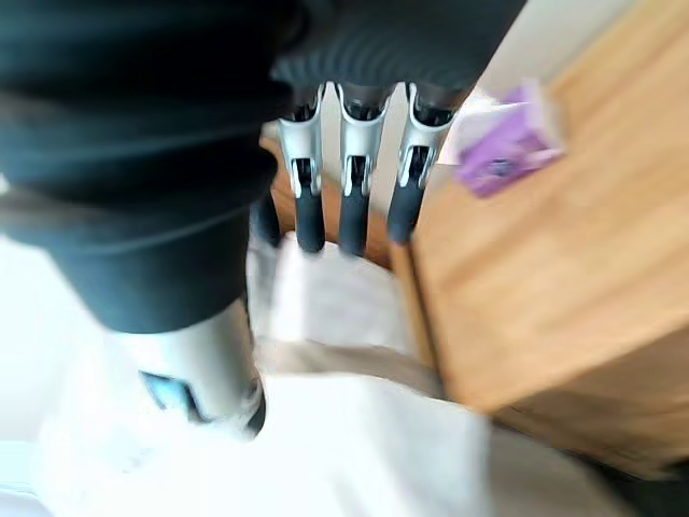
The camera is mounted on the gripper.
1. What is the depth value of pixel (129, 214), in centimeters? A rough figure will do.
5 cm or so.
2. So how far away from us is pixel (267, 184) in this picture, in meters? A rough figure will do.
Pixel (267, 184) sits about 0.06 m away.
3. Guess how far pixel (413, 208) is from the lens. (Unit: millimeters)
Approximately 138 mm.
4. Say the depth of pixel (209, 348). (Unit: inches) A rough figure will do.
Estimated at 3 in.
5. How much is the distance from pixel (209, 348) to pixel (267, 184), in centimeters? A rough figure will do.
They're about 4 cm apart.
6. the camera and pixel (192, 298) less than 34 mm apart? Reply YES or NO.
NO
